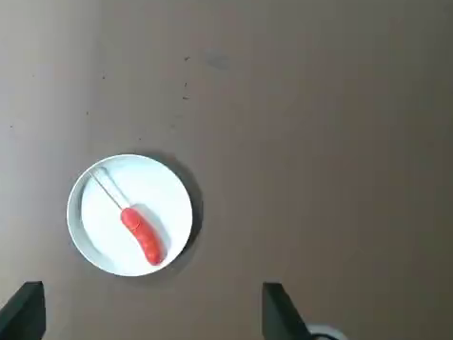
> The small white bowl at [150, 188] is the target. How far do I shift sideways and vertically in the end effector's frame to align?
Left: 3.1 cm / down: 3.6 cm.
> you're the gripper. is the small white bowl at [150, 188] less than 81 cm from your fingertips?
Yes.
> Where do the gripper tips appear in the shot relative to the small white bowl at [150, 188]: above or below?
Below.
